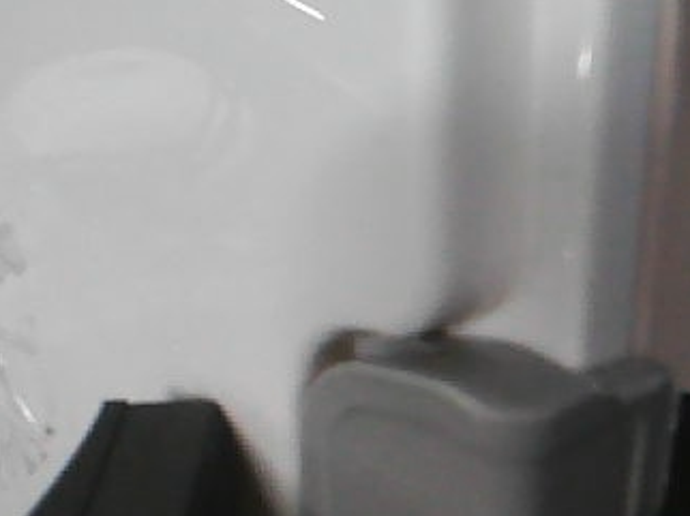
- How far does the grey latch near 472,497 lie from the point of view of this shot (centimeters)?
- That's 8.7 centimeters.
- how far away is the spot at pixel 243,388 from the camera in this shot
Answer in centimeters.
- Looks like 11.0 centimeters.
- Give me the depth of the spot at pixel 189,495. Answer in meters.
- About 0.094 meters.
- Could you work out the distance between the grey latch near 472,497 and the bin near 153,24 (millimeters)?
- I'd say 52 millimeters.
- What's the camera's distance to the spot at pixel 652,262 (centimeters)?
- Around 9.3 centimeters.
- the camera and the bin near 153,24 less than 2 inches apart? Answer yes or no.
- No.
